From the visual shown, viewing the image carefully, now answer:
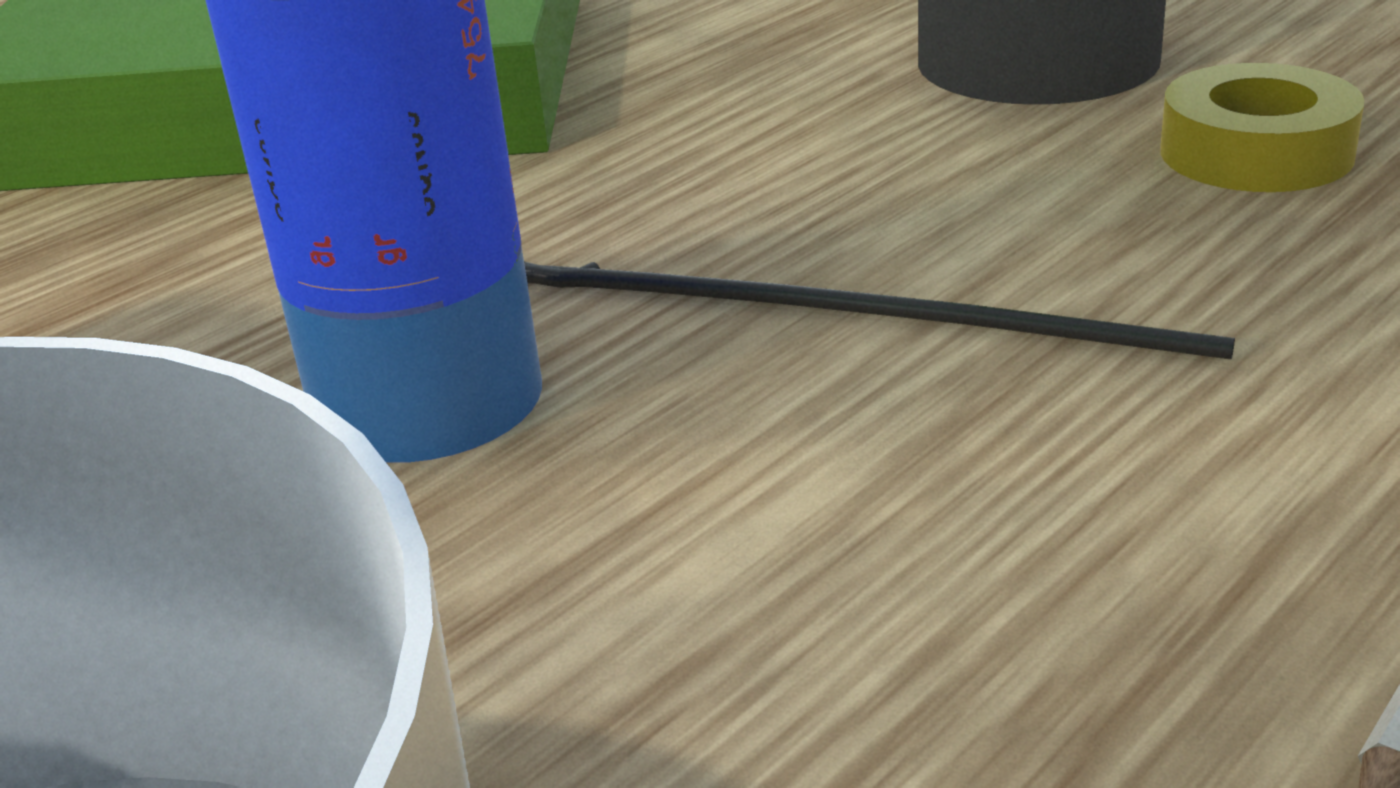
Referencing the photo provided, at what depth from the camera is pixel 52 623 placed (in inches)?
10.60

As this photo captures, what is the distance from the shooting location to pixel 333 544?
9.04 inches

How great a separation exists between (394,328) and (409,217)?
0.092ft

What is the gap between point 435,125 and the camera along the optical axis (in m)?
0.34

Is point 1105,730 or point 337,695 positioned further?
point 1105,730

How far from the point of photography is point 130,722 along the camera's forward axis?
28.1cm

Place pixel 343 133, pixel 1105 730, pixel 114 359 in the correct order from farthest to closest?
pixel 343 133 > pixel 1105 730 > pixel 114 359

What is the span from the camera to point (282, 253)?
358 millimetres

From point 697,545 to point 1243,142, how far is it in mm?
229

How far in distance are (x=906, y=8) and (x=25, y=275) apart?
353 millimetres

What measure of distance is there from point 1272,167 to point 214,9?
0.30 metres

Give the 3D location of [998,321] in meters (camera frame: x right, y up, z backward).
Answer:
(0.078, 0.019, -0.407)

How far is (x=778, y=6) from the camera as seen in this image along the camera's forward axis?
2.132ft

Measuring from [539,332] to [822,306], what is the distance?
7.8 cm

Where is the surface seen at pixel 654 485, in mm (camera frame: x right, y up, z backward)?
(-11, -21, -362)

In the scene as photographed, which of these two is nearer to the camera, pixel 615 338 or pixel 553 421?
pixel 553 421

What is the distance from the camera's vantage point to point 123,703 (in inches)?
10.97

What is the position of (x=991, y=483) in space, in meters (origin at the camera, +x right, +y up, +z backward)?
(0.066, -0.020, -0.352)

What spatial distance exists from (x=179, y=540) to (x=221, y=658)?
2.5cm

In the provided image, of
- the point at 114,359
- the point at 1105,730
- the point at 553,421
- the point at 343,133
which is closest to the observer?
the point at 114,359

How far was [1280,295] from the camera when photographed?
41.4cm

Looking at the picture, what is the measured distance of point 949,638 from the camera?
309mm
